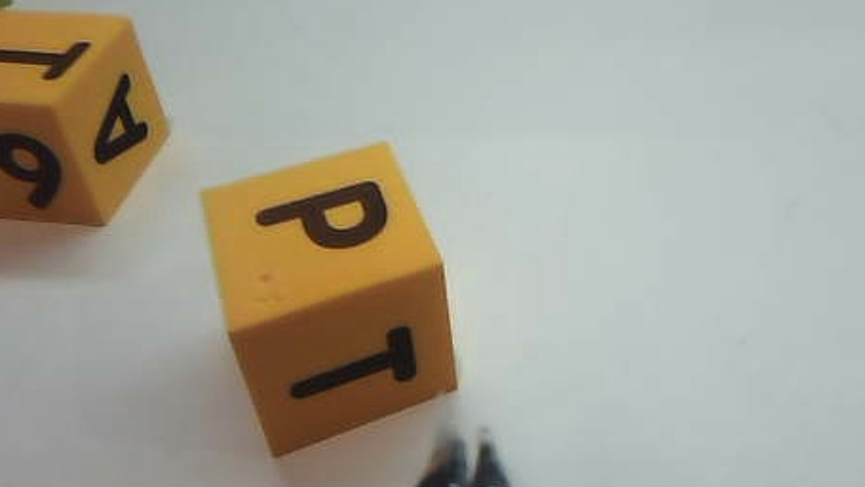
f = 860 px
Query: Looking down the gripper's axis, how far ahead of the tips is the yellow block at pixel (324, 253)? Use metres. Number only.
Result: 0.100
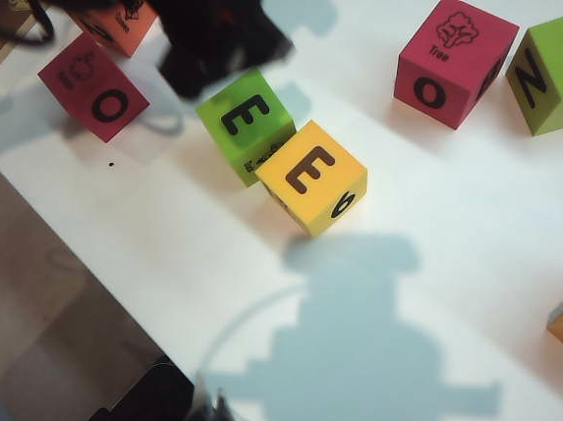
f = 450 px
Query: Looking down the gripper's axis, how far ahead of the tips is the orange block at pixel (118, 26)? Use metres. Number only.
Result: 0.336
